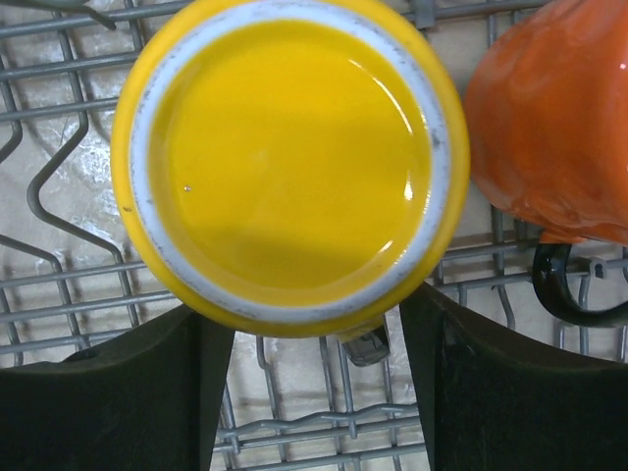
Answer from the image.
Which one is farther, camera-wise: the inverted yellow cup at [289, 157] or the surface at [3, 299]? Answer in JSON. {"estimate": "surface at [3, 299]"}
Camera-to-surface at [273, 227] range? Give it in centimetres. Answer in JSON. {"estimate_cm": 8.7}
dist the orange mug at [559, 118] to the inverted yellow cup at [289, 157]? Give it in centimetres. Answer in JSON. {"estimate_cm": 7.3}
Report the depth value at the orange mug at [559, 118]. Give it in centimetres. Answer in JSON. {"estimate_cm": 10.1}
